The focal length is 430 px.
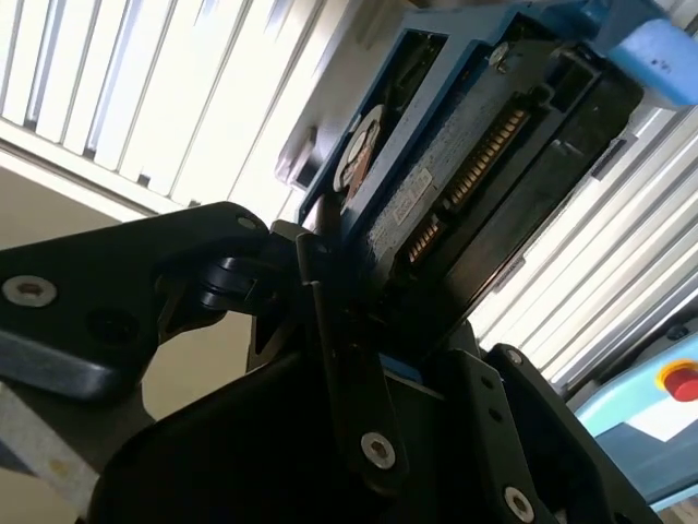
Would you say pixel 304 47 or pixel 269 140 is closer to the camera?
pixel 304 47

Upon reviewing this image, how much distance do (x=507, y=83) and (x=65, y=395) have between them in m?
0.104

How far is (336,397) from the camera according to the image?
73mm

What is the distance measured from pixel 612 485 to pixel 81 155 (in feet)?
1.168

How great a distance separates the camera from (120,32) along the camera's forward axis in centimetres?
27.2

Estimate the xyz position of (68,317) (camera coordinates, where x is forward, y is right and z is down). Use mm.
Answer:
(66, -43, 9)

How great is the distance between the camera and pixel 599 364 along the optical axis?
42.3 centimetres

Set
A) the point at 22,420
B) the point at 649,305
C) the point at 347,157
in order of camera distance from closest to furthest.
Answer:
the point at 22,420, the point at 347,157, the point at 649,305

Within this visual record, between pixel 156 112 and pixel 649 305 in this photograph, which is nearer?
pixel 156 112

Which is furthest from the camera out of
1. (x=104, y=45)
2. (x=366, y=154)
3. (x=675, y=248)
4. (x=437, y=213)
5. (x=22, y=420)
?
(x=675, y=248)

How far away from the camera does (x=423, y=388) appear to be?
3.89 inches

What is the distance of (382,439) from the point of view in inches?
2.73

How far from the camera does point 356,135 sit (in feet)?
0.611

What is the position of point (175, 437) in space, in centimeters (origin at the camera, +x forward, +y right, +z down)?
(6.2, -2.5, 2.6)

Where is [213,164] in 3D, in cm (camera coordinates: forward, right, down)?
(31.5, -9.8, -7.0)

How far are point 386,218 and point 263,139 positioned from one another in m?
0.209

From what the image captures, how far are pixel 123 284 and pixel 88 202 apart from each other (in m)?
0.300

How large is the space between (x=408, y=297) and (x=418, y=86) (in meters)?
0.081

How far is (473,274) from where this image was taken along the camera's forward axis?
10.3cm

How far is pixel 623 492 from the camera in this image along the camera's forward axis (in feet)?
0.286

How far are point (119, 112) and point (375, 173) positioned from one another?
0.240 metres

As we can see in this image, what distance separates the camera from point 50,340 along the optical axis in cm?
6.2

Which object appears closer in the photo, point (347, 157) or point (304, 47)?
point (347, 157)
